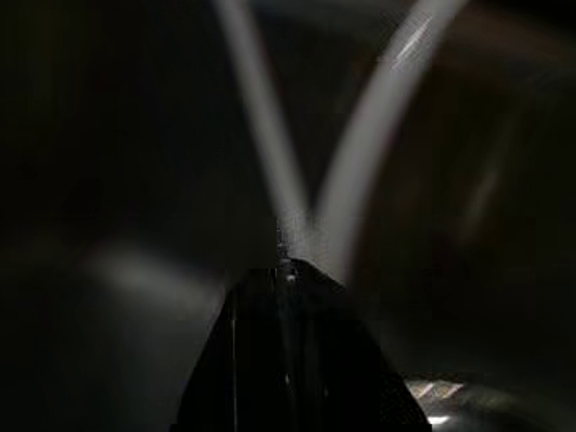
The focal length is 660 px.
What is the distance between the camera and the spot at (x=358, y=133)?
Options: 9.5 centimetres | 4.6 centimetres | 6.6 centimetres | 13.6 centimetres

13.6 centimetres

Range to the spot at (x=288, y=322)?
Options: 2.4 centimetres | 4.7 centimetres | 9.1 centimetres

9.1 centimetres

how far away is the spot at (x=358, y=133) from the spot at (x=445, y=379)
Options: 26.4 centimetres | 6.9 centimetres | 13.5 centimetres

26.4 centimetres

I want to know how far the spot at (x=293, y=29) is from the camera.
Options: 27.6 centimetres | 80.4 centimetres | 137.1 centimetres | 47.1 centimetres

27.6 centimetres

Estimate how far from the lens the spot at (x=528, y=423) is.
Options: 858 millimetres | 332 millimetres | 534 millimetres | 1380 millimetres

332 millimetres

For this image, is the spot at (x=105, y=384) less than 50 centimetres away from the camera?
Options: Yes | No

Yes

